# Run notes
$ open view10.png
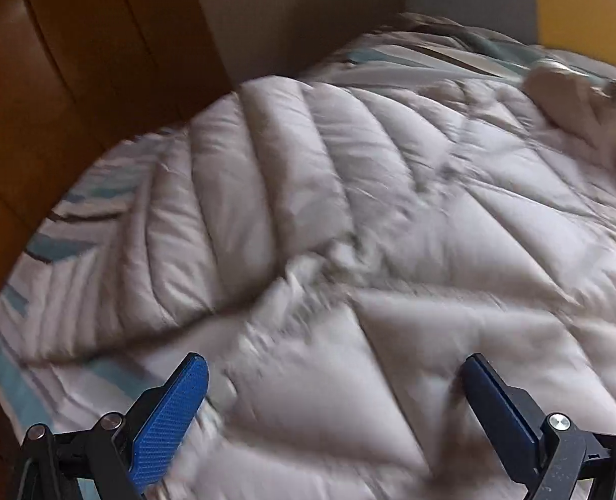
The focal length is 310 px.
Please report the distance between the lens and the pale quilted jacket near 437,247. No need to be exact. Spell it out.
Fourteen centimetres.
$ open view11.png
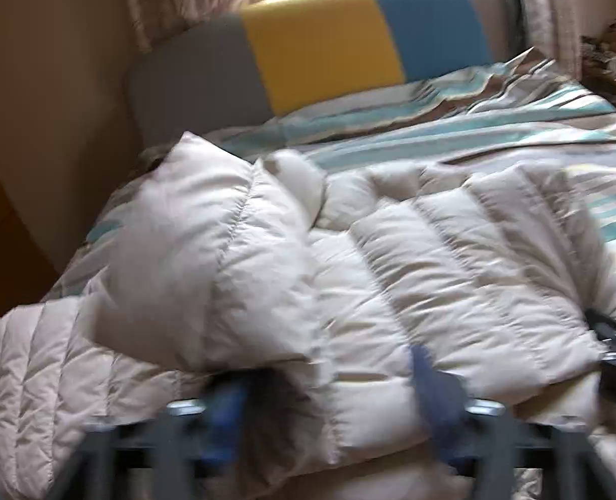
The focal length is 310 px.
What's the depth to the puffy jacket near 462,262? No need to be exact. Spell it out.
Fifteen centimetres.
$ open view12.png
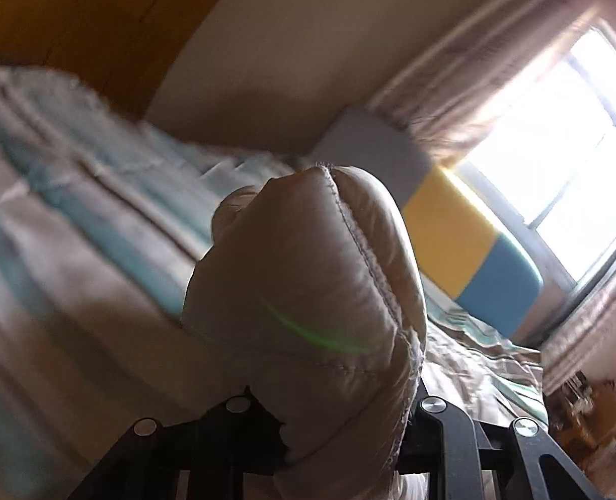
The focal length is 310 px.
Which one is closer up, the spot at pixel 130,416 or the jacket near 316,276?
The jacket near 316,276.
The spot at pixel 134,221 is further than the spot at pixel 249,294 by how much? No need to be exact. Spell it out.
Twenty-three centimetres.
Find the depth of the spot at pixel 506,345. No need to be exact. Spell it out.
One hundred one centimetres.
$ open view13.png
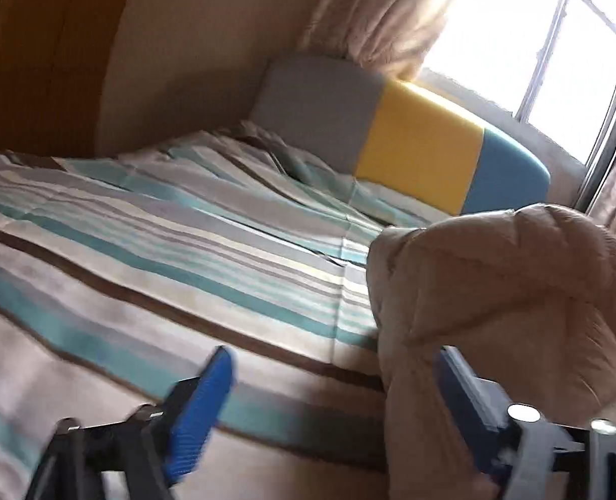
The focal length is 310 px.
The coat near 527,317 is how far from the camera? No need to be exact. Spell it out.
Thirteen centimetres.
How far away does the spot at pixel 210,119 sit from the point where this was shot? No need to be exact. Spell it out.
One hundred twenty-three centimetres.
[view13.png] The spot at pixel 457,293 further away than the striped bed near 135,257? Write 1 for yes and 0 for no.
0
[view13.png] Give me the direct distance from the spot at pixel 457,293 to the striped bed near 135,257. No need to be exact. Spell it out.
Thirty-one centimetres.
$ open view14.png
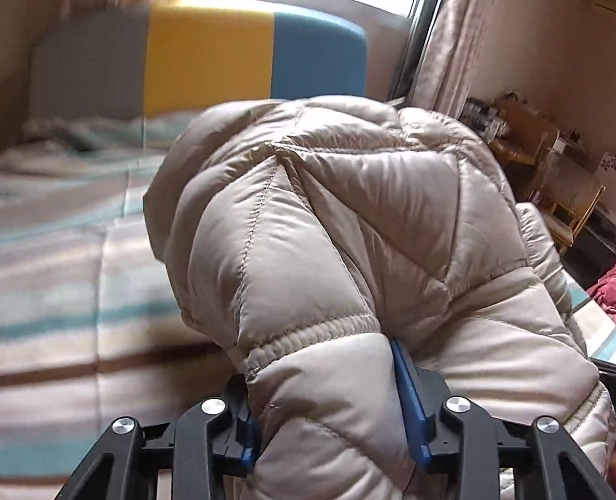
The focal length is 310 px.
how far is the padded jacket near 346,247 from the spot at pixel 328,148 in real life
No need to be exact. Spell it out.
Four centimetres.
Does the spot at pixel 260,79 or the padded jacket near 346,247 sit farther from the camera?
The spot at pixel 260,79.
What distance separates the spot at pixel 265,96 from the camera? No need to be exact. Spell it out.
Eighty-seven centimetres.
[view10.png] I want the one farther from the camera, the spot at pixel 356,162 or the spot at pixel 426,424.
The spot at pixel 356,162.
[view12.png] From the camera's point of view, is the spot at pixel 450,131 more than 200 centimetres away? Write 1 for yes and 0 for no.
0
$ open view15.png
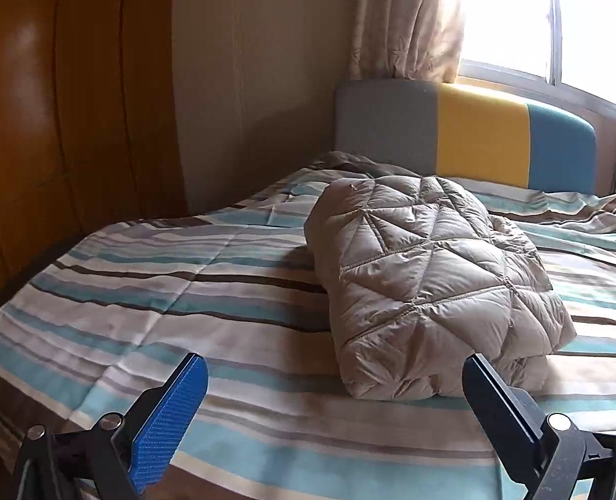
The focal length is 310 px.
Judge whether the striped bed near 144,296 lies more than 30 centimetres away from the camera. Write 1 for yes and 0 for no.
1
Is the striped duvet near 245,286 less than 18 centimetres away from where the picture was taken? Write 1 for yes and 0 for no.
0
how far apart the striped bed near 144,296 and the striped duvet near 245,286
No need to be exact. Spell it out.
Sixteen centimetres.
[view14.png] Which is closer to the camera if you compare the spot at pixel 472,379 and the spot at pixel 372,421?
The spot at pixel 372,421.
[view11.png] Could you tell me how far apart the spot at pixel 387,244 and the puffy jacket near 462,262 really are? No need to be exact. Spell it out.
Four centimetres.
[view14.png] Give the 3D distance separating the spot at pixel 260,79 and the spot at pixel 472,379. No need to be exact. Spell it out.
Ninety-six centimetres.
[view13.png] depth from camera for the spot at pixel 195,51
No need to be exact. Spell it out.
One hundred ten centimetres.
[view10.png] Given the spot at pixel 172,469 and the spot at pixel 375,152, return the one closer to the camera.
The spot at pixel 172,469.
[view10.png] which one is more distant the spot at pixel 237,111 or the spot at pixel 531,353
The spot at pixel 237,111.
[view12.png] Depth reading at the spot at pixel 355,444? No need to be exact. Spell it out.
Seven centimetres.
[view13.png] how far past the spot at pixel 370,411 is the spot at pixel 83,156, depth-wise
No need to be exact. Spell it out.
One hundred seven centimetres.
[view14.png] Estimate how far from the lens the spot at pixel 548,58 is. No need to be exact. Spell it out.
One hundred forty-eight centimetres.
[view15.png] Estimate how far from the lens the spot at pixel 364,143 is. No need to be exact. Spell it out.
One hundred eight centimetres.
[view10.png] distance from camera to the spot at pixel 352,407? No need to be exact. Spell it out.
Eleven centimetres.
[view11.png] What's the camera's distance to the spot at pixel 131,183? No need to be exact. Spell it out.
Sixty-six centimetres.
